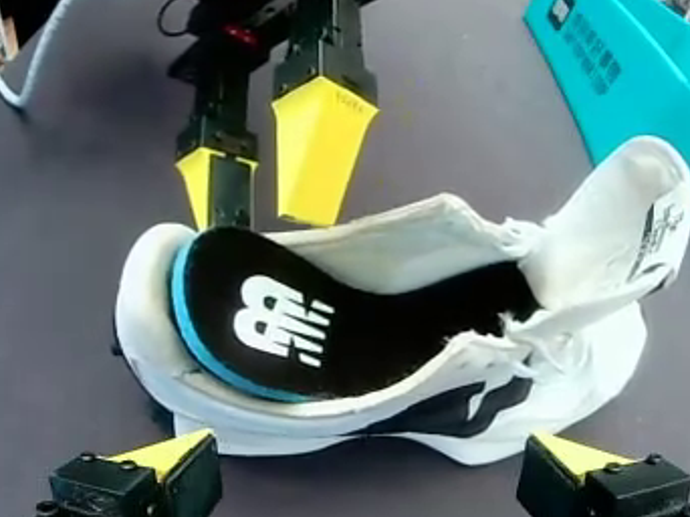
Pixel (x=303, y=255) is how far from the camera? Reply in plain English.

Roughly 16 cm from the viewpoint.

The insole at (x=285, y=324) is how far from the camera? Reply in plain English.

Roughly 14 cm from the viewpoint.

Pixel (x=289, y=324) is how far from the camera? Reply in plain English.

Roughly 14 cm from the viewpoint.

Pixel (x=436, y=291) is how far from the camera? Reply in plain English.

Roughly 18 cm from the viewpoint.

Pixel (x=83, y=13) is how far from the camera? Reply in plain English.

Roughly 39 cm from the viewpoint.

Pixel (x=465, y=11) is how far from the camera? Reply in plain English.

Roughly 51 cm from the viewpoint.

